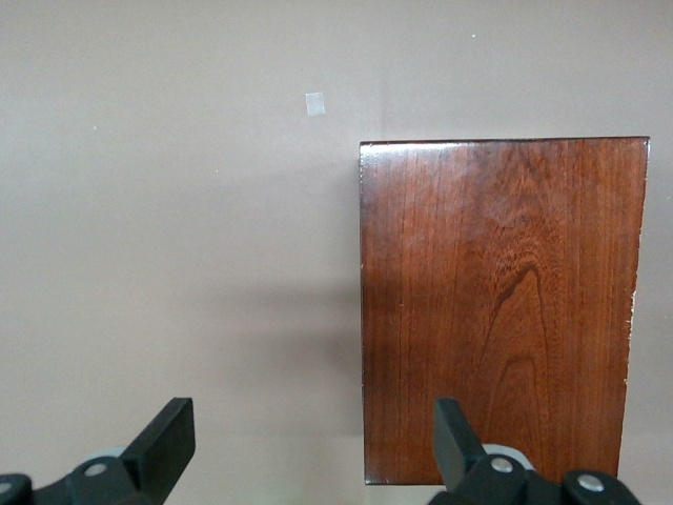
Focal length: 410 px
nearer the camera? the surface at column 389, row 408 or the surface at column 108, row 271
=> surface at column 389, row 408
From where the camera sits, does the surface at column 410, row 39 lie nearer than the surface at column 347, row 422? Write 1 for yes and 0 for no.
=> 1
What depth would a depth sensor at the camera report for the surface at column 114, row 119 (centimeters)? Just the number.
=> 57.0
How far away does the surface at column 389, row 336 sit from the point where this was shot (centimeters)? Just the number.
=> 39.0
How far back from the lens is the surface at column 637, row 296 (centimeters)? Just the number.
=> 58.9
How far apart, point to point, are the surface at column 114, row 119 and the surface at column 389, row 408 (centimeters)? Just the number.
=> 53.1
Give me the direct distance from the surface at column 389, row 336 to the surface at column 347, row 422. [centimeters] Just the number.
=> 30.6
